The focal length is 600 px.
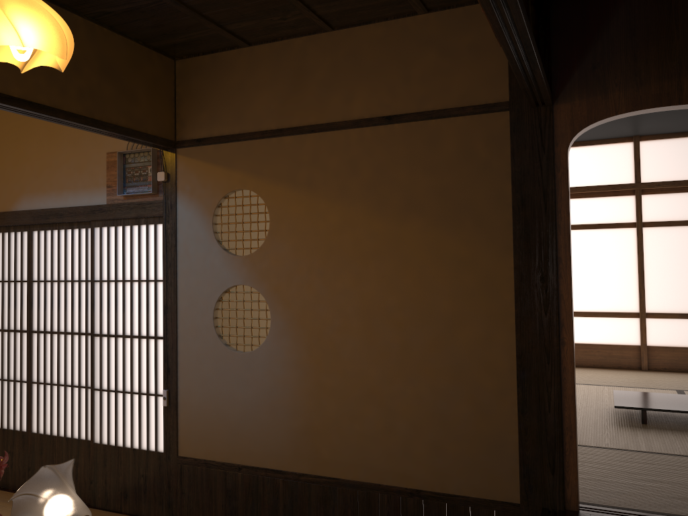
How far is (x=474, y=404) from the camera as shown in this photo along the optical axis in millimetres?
3111

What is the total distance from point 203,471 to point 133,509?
0.68 metres

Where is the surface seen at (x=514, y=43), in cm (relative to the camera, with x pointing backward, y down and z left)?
(-213, -70, -61)

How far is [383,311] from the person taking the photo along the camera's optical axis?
3.32m

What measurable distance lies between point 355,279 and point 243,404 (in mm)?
1077

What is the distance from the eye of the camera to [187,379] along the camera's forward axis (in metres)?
3.84

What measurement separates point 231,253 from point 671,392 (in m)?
4.29

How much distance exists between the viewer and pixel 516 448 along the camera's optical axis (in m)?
3.02

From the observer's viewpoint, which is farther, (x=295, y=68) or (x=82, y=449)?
(x=82, y=449)

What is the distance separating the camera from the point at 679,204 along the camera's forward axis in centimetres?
1026

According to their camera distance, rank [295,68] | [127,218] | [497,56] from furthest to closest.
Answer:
1. [127,218]
2. [295,68]
3. [497,56]

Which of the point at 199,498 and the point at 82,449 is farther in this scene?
the point at 82,449

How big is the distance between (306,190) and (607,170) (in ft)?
28.7

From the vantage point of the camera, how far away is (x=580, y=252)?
10728 mm

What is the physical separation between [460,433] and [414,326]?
603 millimetres

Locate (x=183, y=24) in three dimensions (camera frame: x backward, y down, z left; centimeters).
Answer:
(-340, -124, 92)

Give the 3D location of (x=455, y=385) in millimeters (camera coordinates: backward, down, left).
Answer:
(-3154, 769, -589)

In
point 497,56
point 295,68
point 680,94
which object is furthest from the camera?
point 295,68

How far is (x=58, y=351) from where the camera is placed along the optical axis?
172 inches

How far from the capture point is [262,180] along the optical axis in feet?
12.0

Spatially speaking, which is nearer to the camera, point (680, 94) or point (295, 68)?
point (680, 94)

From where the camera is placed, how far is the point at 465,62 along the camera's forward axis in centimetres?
318

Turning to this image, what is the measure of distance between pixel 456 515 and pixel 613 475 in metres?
0.98
